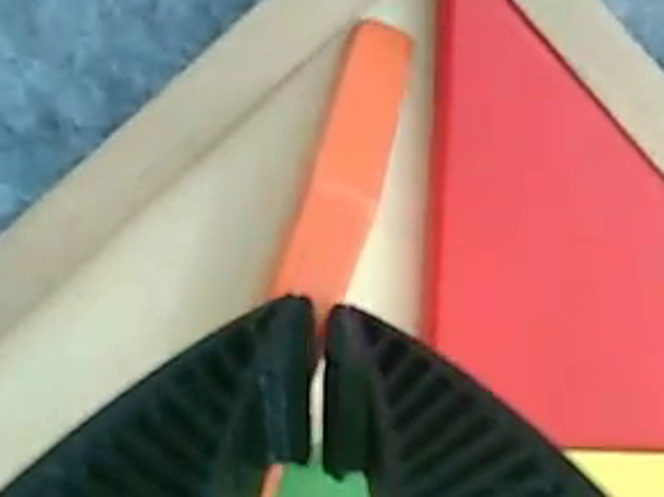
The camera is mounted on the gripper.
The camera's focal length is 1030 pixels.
Q: Who's closer to the camera, the spot at column 129, row 459 or the spot at column 143, row 24? Tell me briefly.
A: The spot at column 129, row 459, I think.
Q: I'd like to know the distance between the spot at column 3, row 287 and the spot at column 351, row 44. [centimeters] Tell me briefly.
A: 5.7 cm or so.
Q: How far from the camera would you say the spot at column 83, row 379 is? [centimeters] Tell me briefly.
A: Roughly 14.8 cm from the viewpoint.
Q: what depth is the tray at column 145, row 156 at
[centimeters] Answer in a sentence.
A: The camera is 13.9 cm from the tray at column 145, row 156.
